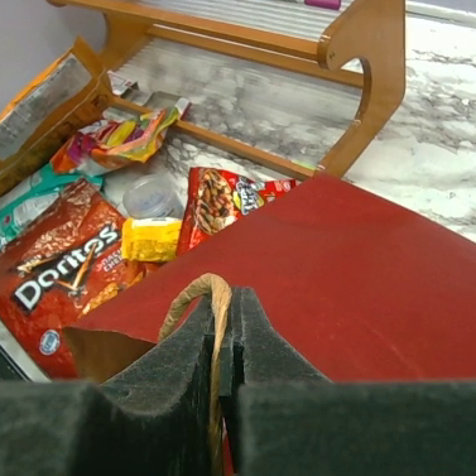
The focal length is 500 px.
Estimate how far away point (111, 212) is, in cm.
57.5
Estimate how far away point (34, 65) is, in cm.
81.3
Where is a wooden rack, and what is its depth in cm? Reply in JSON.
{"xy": [306, 41], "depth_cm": 47.3}
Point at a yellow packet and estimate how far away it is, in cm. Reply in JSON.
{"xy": [149, 238], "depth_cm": 51.8}
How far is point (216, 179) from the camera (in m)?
0.525
